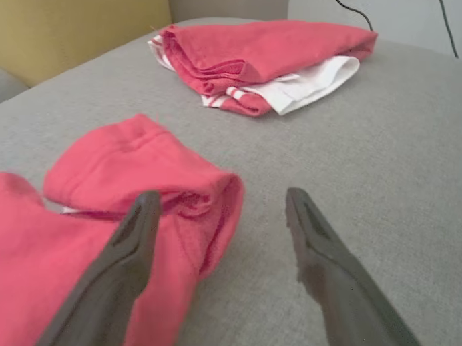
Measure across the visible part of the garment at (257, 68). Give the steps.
Physical size: about 18.6 cm
Edges: (176, 72), (358, 64)
Size in the image = sqrt((358 - 176)^2 + (72 - 64)^2) = 182 px
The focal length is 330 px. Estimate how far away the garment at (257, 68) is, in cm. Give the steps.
Depth = focal length * physical size / size in the image = 330 * 18.6 / 182 = 33.7 cm
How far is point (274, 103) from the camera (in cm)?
27.8
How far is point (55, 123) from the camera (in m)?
0.287
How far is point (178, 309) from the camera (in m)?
0.131
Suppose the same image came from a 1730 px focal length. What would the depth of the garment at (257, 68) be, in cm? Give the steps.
Depth = focal length * physical size / size in the image = 1730 * 18.6 / 182 = 176.8 cm
